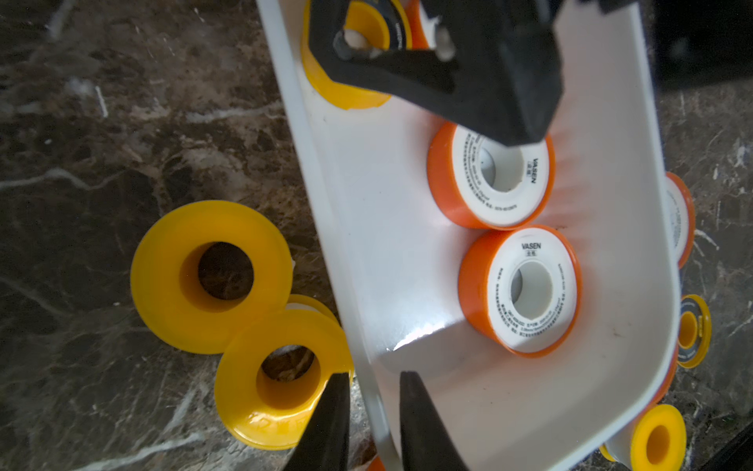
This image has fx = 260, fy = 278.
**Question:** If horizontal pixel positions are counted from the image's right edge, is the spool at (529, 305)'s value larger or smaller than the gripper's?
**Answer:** Smaller

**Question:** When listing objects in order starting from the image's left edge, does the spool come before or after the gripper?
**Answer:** After

